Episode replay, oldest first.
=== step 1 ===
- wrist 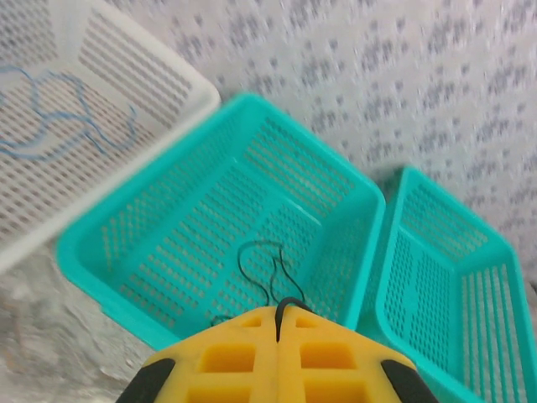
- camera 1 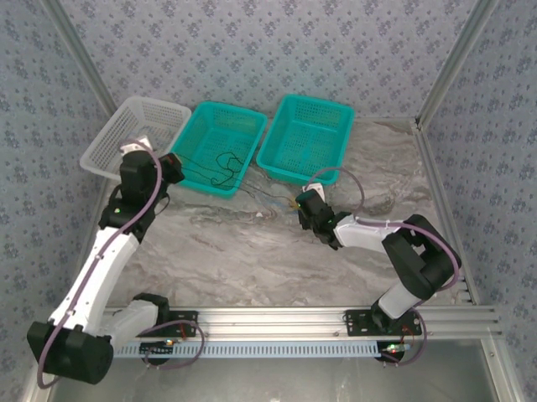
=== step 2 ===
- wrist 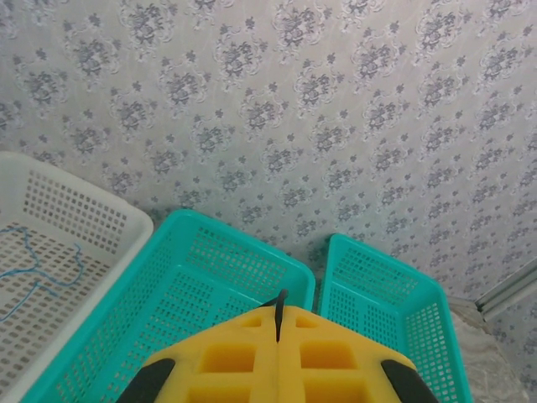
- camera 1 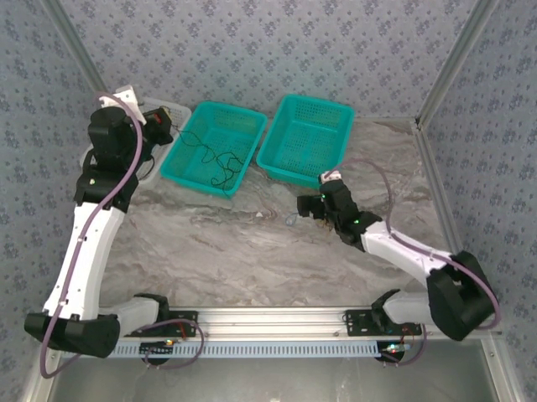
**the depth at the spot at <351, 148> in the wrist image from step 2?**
53.9 centimetres

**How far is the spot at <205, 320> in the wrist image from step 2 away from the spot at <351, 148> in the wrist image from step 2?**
36.7 centimetres

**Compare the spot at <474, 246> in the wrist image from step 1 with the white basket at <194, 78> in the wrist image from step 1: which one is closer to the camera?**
the white basket at <194, 78> in the wrist image from step 1

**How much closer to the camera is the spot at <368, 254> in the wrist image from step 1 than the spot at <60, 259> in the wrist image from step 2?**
10.9 centimetres

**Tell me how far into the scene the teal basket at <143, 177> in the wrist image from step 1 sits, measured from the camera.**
31.1 centimetres

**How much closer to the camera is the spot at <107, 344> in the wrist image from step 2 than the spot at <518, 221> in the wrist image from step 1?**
25.1 centimetres

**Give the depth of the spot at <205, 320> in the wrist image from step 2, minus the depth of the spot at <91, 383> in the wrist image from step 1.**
24.3 centimetres

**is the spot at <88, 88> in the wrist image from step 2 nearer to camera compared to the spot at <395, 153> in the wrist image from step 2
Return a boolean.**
true

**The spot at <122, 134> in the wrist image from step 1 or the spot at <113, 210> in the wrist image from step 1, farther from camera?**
the spot at <122, 134> in the wrist image from step 1

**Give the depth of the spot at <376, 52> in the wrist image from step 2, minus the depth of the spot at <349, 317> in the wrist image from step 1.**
11.0 centimetres

